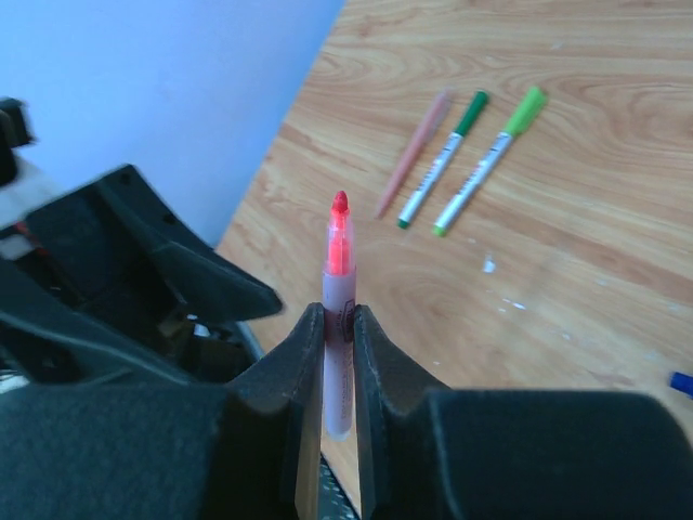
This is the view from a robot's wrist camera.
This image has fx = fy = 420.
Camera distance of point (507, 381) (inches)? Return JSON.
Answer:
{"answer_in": 11.2}
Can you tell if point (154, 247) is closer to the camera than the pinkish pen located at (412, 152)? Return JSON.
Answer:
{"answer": true}
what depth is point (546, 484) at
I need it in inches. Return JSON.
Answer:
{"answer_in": 1.2}
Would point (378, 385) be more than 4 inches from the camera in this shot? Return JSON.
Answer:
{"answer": false}
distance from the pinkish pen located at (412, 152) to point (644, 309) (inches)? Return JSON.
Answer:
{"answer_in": 9.7}
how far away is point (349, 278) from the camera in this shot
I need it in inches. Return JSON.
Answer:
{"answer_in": 5.3}
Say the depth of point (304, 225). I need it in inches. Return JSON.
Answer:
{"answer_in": 21.2}
